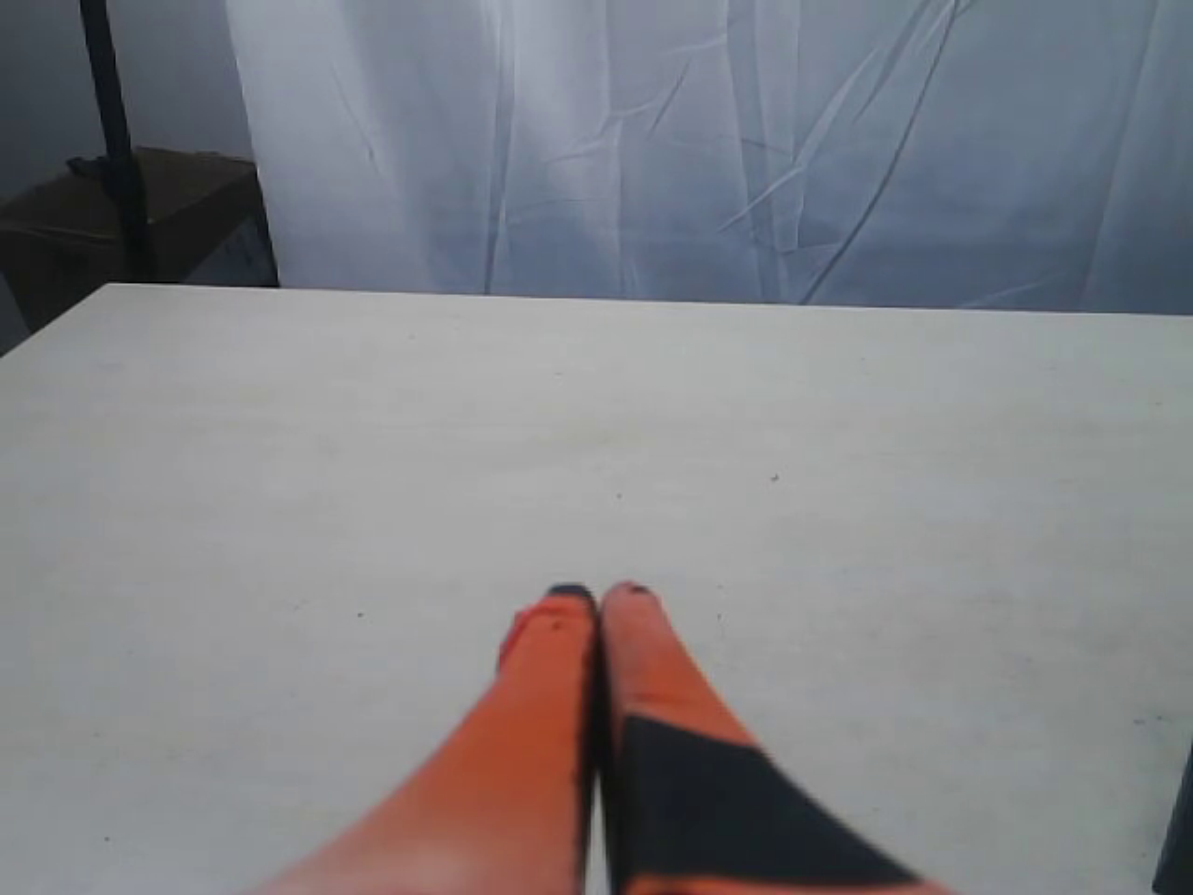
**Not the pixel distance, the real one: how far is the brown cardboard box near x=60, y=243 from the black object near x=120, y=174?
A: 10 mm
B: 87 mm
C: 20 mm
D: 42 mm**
B: 87 mm

